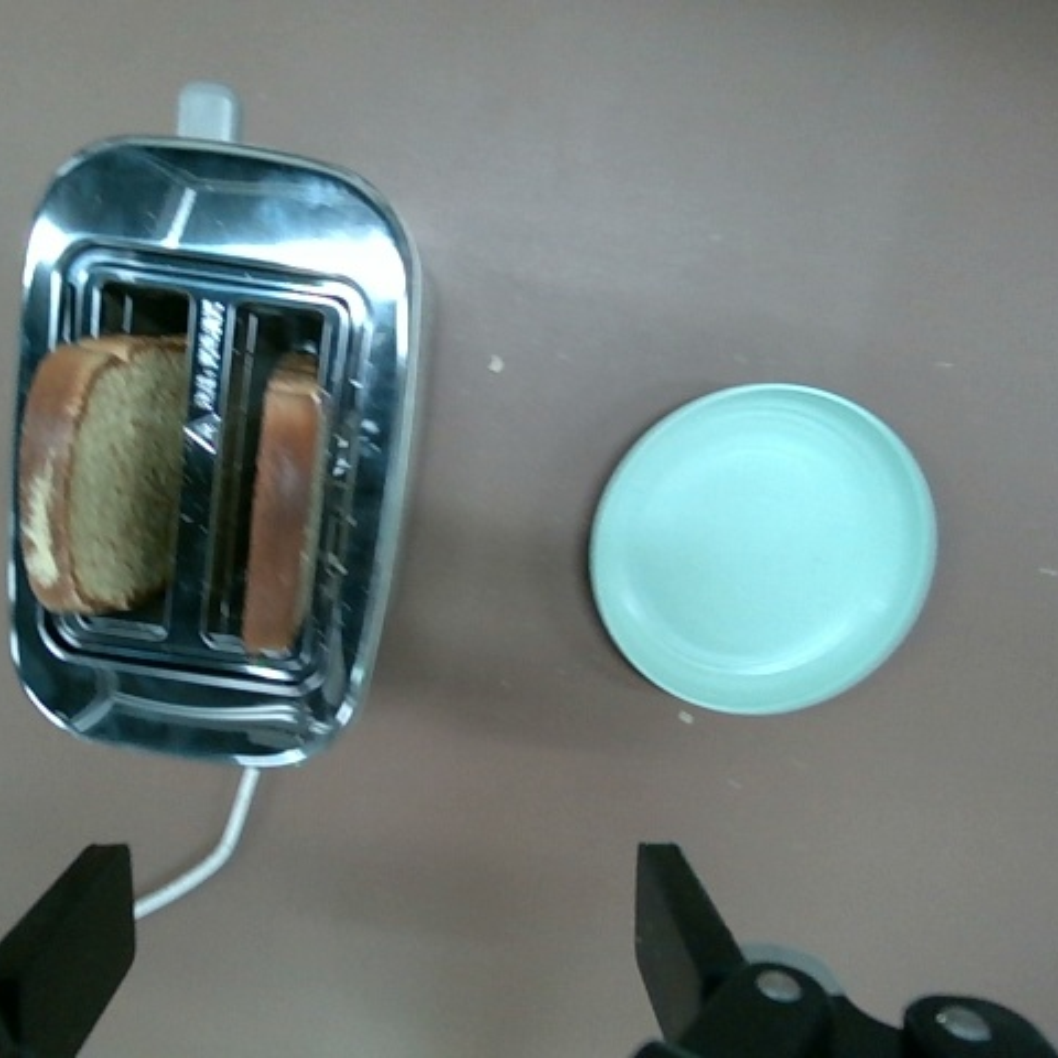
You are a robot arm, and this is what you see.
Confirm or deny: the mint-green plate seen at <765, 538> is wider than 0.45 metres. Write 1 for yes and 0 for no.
0

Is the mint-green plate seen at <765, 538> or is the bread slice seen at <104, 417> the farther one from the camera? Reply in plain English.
Probably the mint-green plate.

